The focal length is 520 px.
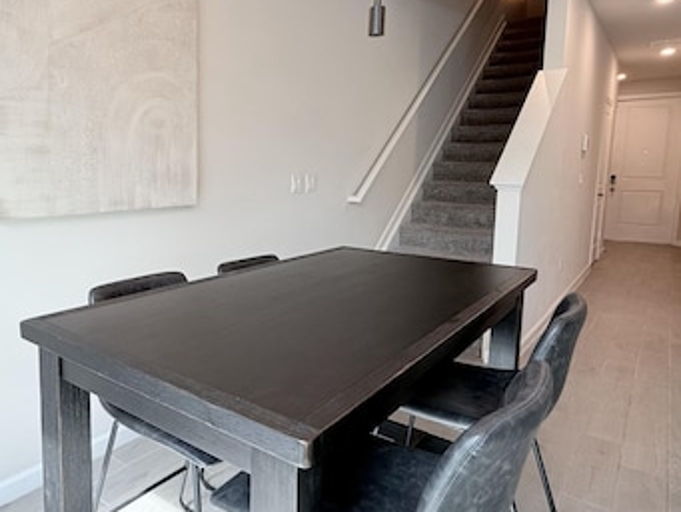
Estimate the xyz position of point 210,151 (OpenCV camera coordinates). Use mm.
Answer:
(-659, -530, 2514)

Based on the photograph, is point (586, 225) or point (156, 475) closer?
point (156, 475)

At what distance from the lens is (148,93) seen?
206cm

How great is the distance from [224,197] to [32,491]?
1567 mm

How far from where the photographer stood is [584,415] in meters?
3.03

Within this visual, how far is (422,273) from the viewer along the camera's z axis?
1.99 meters

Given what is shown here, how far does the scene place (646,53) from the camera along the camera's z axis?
7.14 m

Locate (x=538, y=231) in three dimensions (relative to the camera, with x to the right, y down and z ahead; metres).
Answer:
(1.26, -0.18, 3.87)

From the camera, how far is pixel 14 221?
166 cm

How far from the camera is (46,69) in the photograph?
5.40 feet

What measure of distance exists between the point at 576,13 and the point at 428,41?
1.08 meters

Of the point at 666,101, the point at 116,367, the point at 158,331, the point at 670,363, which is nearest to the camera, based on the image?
the point at 116,367

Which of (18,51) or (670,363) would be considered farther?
(670,363)

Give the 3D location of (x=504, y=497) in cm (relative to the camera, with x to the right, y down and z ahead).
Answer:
(27, 42, 103)

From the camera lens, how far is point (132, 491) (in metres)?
1.96

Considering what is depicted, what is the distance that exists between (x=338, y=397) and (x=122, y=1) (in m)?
1.80

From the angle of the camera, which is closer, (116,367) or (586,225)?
(116,367)

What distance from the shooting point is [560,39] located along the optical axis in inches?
162

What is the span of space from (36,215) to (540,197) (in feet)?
10.4

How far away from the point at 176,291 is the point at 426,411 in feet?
2.65

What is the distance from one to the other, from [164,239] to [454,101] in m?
4.07

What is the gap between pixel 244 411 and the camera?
0.82 metres

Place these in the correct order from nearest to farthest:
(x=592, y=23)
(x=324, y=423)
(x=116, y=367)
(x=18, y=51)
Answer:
1. (x=324, y=423)
2. (x=116, y=367)
3. (x=18, y=51)
4. (x=592, y=23)
